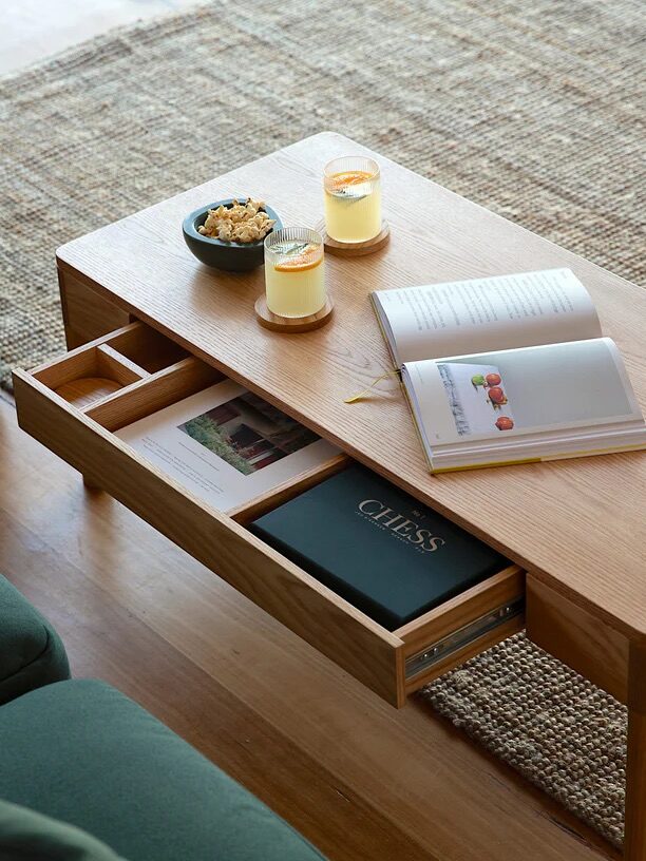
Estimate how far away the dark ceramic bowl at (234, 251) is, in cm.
260.4
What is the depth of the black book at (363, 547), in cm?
222.5
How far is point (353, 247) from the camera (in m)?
2.66
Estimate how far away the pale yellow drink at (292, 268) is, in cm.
249.4
